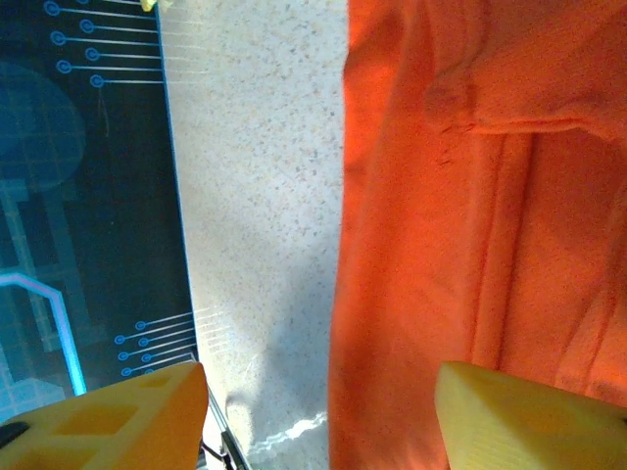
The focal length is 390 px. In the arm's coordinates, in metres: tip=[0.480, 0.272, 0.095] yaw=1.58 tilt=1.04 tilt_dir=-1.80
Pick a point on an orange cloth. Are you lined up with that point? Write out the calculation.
Orange cloth: at (484, 245)
Spot straight below the gripper: (508, 310)
Gap right in the picture ≈ -0.011 m
Gap up in the picture ≈ 0.021 m
Picture right, in the arm's axes = (cos(yaw), sin(yaw)) = (cos(1.58), sin(1.58)) = (-0.009, 1.000)
Picture up, in the arm's axes = (-sin(yaw), cos(yaw)) = (-1.000, -0.009)
Move = gap right * picture right + gap up * picture up = -0.011 * (-0.009, 1.000) + 0.021 * (-1.000, -0.009) = (-0.021, -0.011) m
Target = tip + move = (0.480, 0.272) + (-0.021, -0.011) = (0.459, 0.261) m
Distance to move = sqrt((-0.021)^2 + (-0.011)^2) = 0.024 m
Lined up (within 0.02 m)? 0.024 >= 0.02, so no
